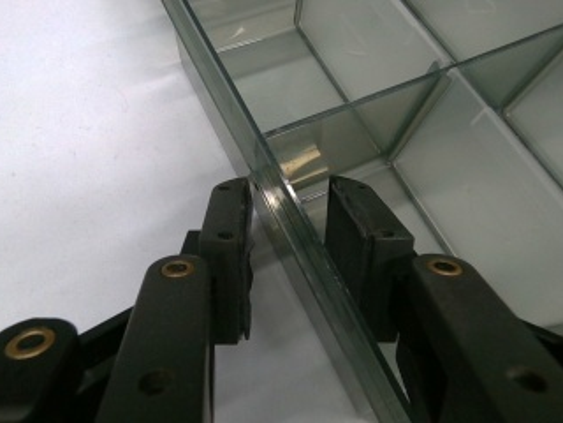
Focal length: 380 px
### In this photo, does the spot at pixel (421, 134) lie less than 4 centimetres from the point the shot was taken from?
no

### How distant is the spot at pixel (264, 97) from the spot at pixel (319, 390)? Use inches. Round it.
That's roughly 4 inches.

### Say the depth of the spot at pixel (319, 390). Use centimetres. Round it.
Looks like 10 centimetres.

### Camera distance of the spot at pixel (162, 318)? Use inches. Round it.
Roughly 2 inches.

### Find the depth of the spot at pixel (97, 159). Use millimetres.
Around 117 millimetres.

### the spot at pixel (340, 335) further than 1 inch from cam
yes

